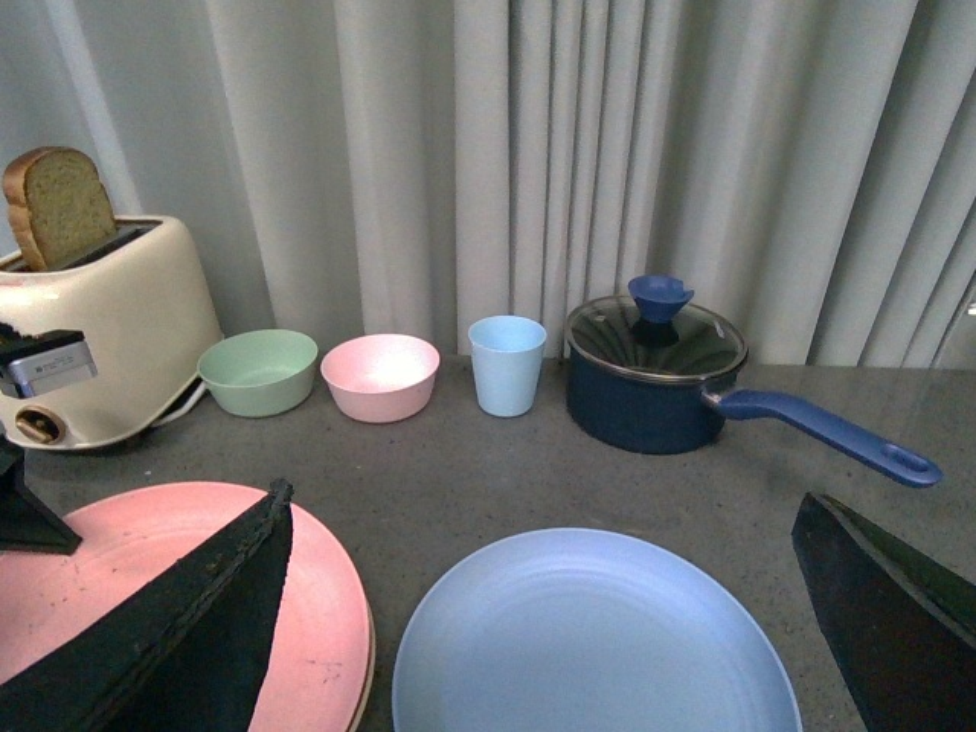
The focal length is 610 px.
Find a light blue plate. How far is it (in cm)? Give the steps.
Position in the image: (593, 641)
Endpoints: (406, 629), (761, 629)
Apparent size = 761 - 406 = 355 px
Physical size: about 21.4 cm
Distance = focal length * physical size / apparent size = 610 * 21.4 / 355 = 36.8 cm
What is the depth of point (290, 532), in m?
0.101
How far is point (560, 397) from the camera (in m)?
0.641
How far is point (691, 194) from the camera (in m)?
0.623
